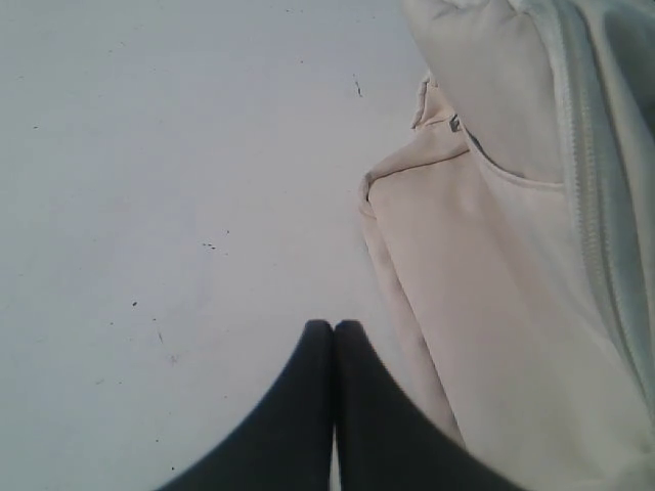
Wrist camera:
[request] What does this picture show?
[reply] It shows a pale fabric item with seams, which looks like a bag or a piece of clothing, lying on a plain light surface with dark gripper fingers at the bottom edge.
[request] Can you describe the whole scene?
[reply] A light grey-white surface with scattered small dark marks fills the left and middle of the view. On the right lies a pale cream or pinkish cloth item with folds, thick seams and a strap-like strip. The dark tips of a gripper, close together, point up from the bottom edge.
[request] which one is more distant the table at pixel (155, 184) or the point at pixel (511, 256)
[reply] The table.
